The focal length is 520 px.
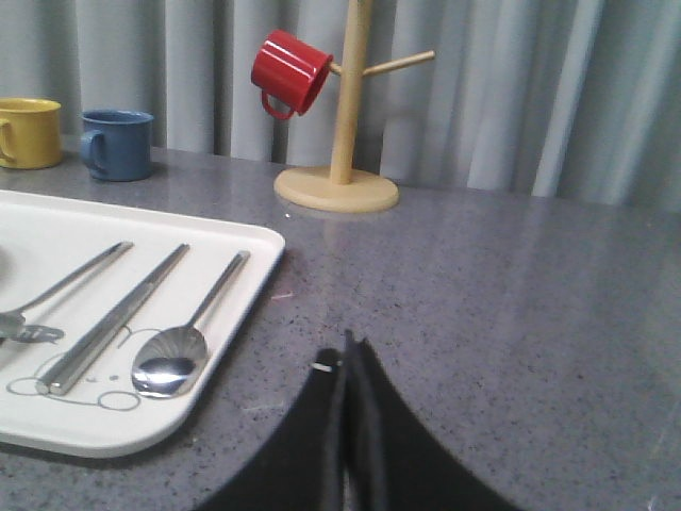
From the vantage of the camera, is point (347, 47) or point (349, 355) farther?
point (347, 47)

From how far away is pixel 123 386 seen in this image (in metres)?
0.272

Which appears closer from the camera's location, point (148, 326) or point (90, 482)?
point (90, 482)

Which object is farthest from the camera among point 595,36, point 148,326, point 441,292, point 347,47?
point 595,36

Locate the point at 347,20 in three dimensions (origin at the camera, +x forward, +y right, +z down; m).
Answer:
(0.556, 0.011, -0.234)

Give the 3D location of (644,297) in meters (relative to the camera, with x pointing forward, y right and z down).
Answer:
(0.438, 0.254, 0.045)

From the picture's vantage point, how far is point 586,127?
2.210 feet

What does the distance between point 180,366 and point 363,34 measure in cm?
41.3

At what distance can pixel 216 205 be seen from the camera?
541 millimetres

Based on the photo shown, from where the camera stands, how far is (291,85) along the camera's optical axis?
555mm

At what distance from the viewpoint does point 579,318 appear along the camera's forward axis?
0.393 meters

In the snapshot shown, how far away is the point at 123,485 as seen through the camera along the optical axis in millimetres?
218

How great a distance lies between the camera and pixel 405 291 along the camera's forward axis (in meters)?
0.406

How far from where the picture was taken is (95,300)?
0.346 metres

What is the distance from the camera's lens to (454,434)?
26.5cm

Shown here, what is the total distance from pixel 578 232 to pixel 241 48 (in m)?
0.471

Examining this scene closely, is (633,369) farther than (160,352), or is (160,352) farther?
(633,369)

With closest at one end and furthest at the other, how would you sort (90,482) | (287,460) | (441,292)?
(287,460) < (90,482) < (441,292)

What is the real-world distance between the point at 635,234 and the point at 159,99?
2.083 feet

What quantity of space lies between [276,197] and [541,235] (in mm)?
289

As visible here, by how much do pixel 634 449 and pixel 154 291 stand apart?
0.994 ft

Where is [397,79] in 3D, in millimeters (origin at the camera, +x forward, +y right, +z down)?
(662, 76, -206)

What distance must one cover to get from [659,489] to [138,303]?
1.003ft
